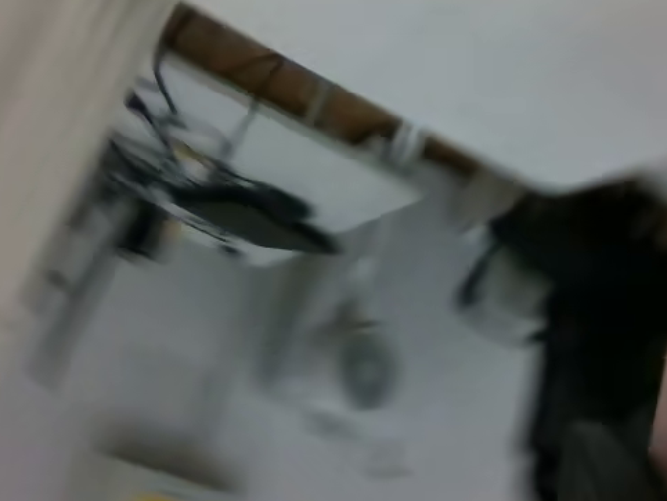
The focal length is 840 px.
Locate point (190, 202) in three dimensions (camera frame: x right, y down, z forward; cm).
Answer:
(-36.1, -12.1, 212.2)

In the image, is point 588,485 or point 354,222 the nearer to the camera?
point 588,485

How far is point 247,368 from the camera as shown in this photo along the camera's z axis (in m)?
3.464

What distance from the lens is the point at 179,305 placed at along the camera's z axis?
135.74 inches

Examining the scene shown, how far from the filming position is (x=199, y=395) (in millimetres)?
3439

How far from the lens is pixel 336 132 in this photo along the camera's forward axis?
4.396 ft

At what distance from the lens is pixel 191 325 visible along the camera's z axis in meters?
3.450

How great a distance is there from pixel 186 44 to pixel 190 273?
227.3cm

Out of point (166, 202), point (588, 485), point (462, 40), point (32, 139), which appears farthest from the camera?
point (166, 202)

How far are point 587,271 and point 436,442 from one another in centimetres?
124.7

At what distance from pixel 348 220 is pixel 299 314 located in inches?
68.09

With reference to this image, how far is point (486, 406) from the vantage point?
3.464m

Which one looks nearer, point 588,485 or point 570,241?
point 588,485

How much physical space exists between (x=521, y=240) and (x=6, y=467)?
7.057ft

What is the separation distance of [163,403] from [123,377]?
19.3 cm

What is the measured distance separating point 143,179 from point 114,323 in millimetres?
1413

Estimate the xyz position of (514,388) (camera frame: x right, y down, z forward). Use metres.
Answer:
(0.743, 0.568, 3.474)

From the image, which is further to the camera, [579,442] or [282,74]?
[282,74]

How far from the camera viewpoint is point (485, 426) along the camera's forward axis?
346.3 cm

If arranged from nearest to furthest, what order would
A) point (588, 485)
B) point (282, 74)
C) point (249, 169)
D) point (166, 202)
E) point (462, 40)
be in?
1. point (588, 485)
2. point (462, 40)
3. point (282, 74)
4. point (249, 169)
5. point (166, 202)

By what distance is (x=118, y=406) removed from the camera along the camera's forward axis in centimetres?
338.5

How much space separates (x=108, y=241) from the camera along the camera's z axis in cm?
245.5

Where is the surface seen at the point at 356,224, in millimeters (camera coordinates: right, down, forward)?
(48, -54, 1752)
